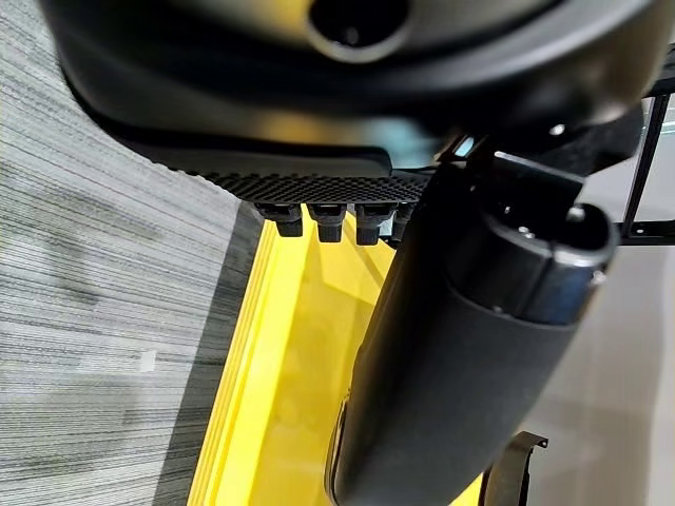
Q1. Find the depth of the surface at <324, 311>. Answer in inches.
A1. 29.6

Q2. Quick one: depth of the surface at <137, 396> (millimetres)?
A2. 631

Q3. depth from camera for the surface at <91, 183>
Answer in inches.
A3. 21.7

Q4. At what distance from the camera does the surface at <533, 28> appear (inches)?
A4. 1.5

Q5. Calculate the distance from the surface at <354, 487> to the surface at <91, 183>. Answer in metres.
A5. 0.667

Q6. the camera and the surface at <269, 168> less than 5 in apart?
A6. Yes.

